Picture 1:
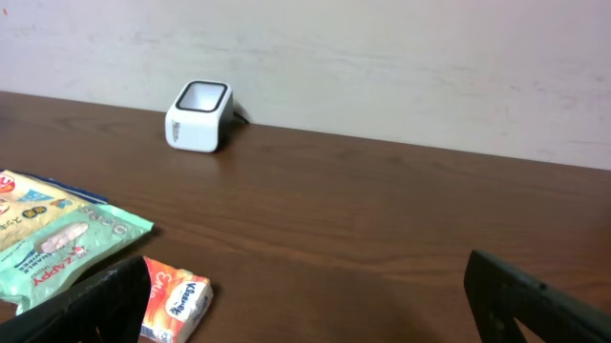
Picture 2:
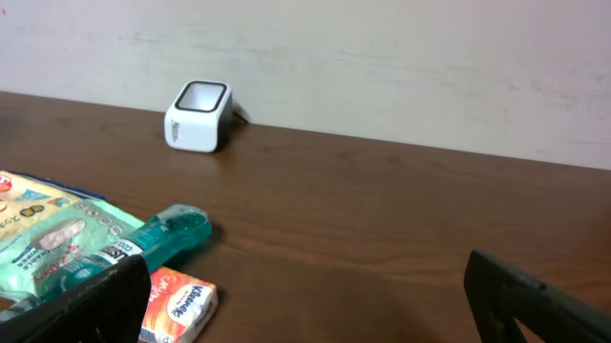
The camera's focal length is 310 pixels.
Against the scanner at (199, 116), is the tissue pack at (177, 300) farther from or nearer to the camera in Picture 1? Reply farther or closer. Closer.
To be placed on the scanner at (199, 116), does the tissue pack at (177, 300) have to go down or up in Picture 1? Up.
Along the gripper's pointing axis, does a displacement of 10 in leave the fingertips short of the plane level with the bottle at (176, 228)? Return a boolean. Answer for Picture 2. False
